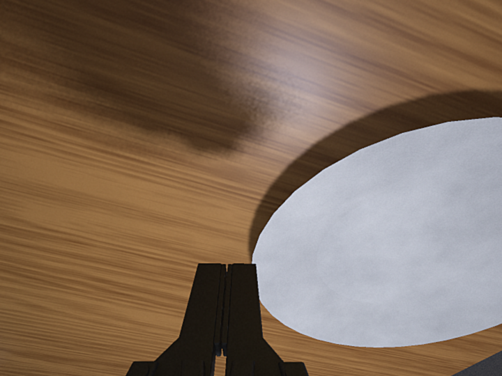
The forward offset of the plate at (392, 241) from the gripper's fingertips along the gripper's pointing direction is 0.062 m.
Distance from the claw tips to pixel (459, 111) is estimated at 0.141 m.
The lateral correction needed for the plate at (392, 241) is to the right.
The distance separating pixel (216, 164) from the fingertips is 0.071 m.
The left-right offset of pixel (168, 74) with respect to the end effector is 0.031 m to the left.
